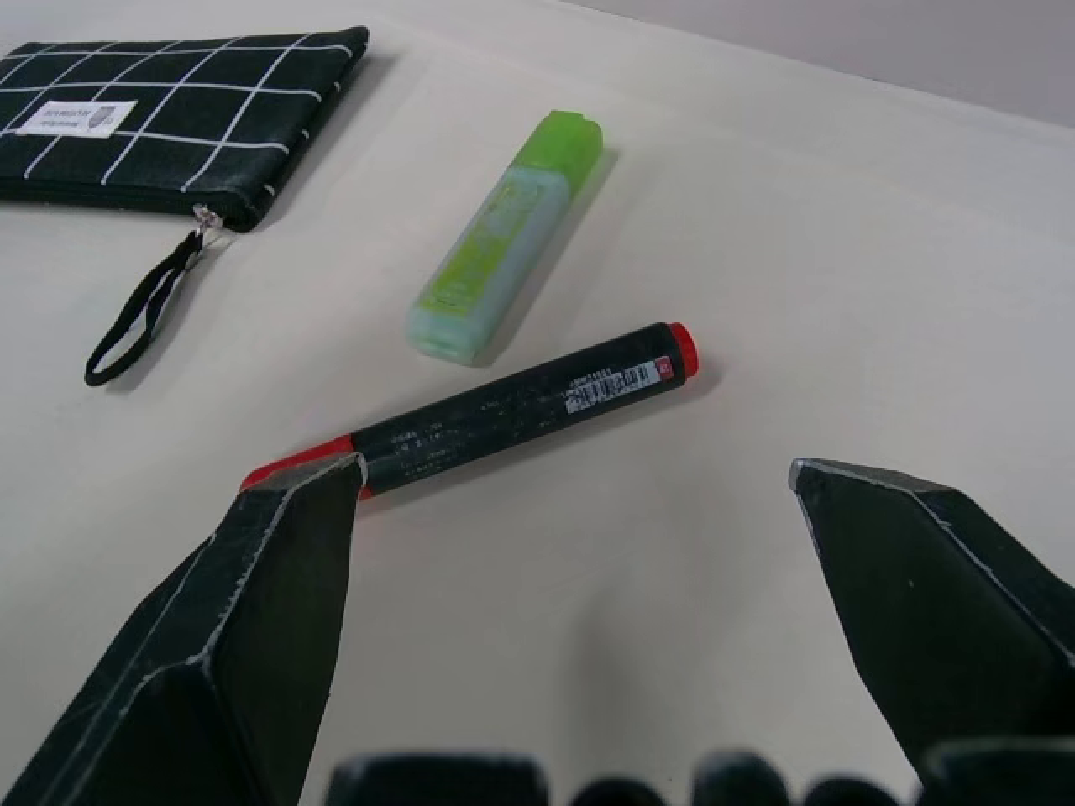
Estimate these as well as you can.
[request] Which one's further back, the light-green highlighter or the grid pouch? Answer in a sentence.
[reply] That's the grid pouch.
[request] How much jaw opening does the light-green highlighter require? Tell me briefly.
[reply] About 1.0 inches.
